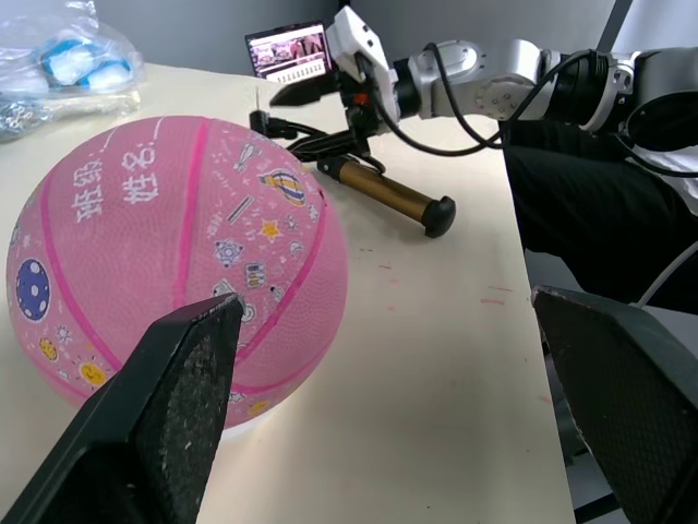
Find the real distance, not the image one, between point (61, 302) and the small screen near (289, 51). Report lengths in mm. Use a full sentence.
A string stretched from point (61, 302) to the small screen near (289, 51) would measure 1103 mm.
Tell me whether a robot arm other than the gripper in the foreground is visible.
Yes, one is visible.
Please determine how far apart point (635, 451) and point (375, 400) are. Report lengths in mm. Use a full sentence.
Point (635, 451) and point (375, 400) sit about 226 mm from each other.
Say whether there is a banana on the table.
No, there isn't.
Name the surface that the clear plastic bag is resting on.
The table
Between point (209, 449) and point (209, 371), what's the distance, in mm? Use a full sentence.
A string stretched from point (209, 449) to point (209, 371) would measure 14 mm.
